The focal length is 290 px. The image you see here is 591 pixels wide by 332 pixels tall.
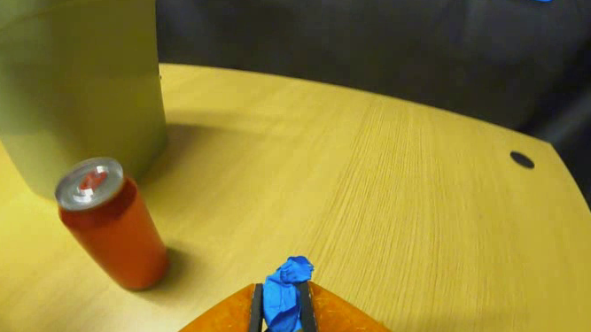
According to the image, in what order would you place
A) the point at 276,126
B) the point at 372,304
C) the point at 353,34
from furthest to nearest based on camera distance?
the point at 353,34 > the point at 276,126 > the point at 372,304

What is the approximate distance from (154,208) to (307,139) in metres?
0.26

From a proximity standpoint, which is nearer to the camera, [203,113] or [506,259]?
[506,259]

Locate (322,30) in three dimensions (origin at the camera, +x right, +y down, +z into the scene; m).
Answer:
(0.063, -0.338, 0.556)

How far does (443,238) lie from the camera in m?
0.28

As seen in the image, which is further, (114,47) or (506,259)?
(506,259)

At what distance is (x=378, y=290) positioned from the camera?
0.23 metres

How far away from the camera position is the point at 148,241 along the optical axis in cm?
19.4

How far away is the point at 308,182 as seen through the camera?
0.36 metres

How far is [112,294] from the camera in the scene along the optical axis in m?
0.20

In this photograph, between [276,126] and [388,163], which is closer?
[388,163]

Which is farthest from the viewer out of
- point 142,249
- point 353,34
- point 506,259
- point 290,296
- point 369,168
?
point 353,34

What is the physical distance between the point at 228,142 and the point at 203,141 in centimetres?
4.0

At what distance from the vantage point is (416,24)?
48.4cm

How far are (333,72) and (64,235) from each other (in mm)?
624

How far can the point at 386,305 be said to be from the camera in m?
0.22

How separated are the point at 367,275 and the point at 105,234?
22.5 centimetres

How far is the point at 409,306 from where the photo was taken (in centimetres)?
21.3

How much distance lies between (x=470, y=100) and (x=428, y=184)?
342 mm

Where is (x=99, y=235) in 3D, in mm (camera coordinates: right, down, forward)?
(-131, 53, 152)

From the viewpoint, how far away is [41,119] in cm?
18.1

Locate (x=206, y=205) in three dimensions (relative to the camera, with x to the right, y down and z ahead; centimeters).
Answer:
(-10.2, 5.2, 30.9)

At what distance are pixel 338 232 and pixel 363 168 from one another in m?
0.14
